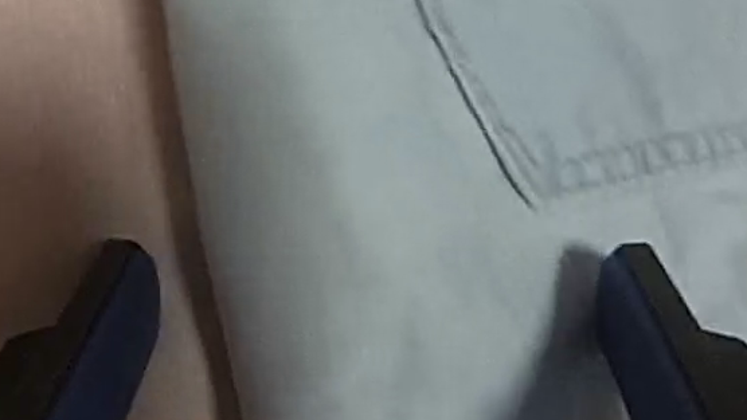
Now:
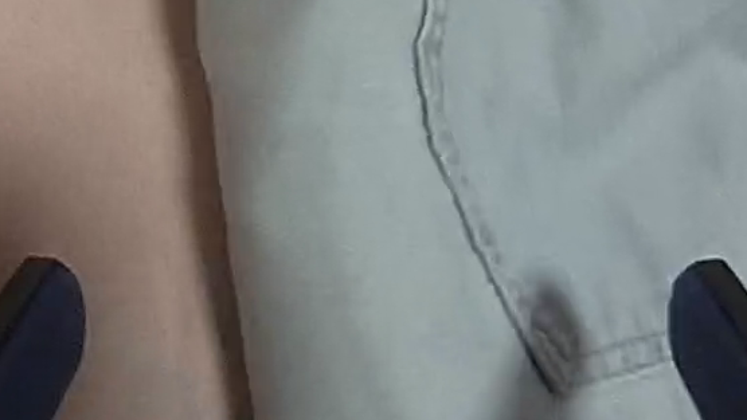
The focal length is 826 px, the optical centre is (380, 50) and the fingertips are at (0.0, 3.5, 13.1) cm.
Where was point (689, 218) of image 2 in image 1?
[681, 27]
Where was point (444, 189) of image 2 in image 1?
out of view
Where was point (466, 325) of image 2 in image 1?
[424, 118]
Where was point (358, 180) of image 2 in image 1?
out of view
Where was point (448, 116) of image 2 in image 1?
out of view
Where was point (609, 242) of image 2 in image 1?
[589, 46]
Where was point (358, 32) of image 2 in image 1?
out of view
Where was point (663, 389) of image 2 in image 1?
[648, 203]
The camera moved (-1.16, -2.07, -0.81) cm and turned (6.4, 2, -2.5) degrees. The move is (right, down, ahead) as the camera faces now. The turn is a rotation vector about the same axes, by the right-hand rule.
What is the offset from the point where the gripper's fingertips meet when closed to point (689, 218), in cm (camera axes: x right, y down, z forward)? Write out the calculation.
In image 1: (681, 27)
Lens distortion: too large to triangulate
Depth ≈ 17.6 cm
Right of the camera ≈ 7.0 cm
Down from the camera ≈ 3.8 cm
Offset = (right, down, depth) - fingertips = (7.0, 3.8, 17.6) - (0.0, 3.5, 13.1) = (7.0, 0.3, 4.5) cm
Between the fingers? no
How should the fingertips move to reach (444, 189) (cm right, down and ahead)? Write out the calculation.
In image 1: out of view, so can't triangulate
Depth ≈ 14.2 cm
Right of the camera = (x - centre x) · depth / focal length = (444 - 380) · 14.2 / 826 = 1.1 cm
Down from the camera = (y - centre y) · depth / focal length = (189 - 50) · 14.2 / 826 = 2.4 cm
Offset = (right, down, depth) - fingertips = (1.1, 2.4, 14.2) - (0.0, 3.5, 13.1) = (1.1, -1.1, 1.1) cm
Between the fingers? maybe
